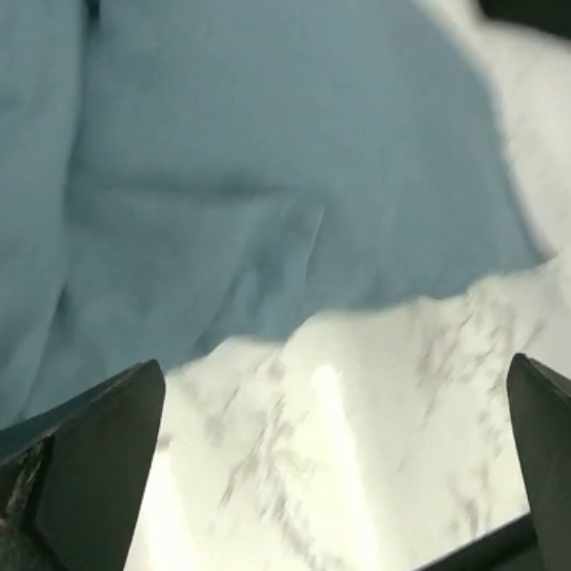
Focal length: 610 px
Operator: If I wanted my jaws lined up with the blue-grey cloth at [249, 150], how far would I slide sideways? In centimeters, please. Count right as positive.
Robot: -6.7
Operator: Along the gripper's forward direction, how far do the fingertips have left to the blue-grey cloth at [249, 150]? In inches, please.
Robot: 12.0
